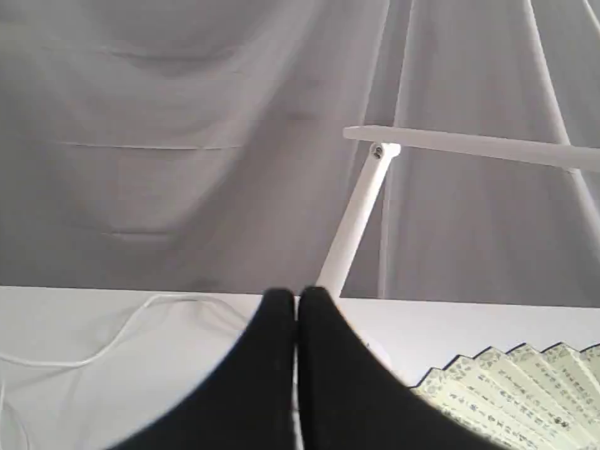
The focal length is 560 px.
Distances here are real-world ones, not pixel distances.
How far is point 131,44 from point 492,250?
1.206 metres

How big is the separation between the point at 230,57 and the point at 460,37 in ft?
2.054

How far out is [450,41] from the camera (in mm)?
1521

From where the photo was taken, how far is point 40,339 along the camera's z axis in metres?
0.742

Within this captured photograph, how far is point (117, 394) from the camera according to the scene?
66.2 centimetres

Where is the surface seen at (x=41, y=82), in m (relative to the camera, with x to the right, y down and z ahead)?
(-0.704, -0.389, 1.512)

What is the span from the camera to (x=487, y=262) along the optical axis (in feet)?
5.737

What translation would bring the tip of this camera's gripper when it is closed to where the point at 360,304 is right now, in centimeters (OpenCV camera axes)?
(9.6, 10.1, 77.3)

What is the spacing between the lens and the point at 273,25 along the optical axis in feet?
4.856

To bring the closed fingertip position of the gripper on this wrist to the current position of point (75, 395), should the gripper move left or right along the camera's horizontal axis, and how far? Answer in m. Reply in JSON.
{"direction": "left", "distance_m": 0.254}

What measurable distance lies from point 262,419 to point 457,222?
1708mm

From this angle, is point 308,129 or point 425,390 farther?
point 308,129

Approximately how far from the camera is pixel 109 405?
646 mm

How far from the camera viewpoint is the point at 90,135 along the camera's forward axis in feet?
5.175

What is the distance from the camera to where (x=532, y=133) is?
1.620m

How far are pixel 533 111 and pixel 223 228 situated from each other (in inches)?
37.59

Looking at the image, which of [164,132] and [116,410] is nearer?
[116,410]

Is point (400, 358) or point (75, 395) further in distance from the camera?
point (400, 358)

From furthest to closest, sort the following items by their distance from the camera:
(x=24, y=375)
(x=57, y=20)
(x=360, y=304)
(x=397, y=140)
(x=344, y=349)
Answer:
(x=57, y=20) > (x=360, y=304) > (x=24, y=375) > (x=397, y=140) > (x=344, y=349)

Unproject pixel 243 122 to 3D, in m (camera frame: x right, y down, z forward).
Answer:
(-0.161, -0.293, 1.583)

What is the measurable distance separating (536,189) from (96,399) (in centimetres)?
141.1

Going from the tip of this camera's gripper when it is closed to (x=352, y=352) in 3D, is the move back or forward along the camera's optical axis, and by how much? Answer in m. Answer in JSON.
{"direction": "back", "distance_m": 0.034}

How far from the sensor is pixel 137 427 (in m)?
0.618

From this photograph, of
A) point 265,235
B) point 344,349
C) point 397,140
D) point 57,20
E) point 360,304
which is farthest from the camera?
point 265,235

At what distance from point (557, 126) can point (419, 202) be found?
0.439 meters

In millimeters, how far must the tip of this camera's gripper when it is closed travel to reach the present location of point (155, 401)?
586

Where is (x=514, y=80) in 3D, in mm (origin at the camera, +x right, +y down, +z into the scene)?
(595, -403, 1564)
